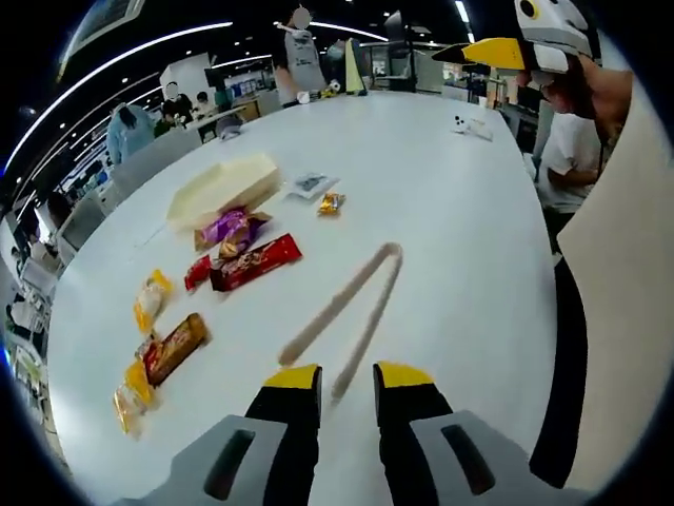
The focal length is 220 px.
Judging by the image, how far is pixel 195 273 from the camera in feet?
0.662

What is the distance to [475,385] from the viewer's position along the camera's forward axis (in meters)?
0.119

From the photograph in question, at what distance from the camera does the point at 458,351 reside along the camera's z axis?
0.139 metres

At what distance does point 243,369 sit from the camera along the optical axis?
0.145 meters

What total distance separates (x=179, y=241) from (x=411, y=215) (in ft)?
1.063

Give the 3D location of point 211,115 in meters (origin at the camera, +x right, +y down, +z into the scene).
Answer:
(-2.238, -2.461, 2.708)

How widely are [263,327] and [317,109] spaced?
1.015 m

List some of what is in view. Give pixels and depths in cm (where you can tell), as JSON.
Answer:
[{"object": "brown bar", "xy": [174, 348], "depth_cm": 14.3}, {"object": "small orange sweet", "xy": [331, 203], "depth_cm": 26.2}, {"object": "red bar", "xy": [256, 261], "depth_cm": 20.3}, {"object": "clear sachet", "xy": [310, 185]}, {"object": "purple packet", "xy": [228, 227]}]

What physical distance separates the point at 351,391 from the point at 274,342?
0.070 meters

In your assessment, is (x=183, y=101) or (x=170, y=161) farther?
(x=183, y=101)

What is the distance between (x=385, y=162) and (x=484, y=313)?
291mm

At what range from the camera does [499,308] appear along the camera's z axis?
0.510ft

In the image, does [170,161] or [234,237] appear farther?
[170,161]

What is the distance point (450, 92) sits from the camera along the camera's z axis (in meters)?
3.201

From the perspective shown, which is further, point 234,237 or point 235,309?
point 234,237

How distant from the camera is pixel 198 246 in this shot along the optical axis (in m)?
0.237

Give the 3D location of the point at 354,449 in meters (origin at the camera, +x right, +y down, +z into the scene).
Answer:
(0.007, 0.118, 0.102)

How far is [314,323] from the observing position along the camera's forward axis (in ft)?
0.554
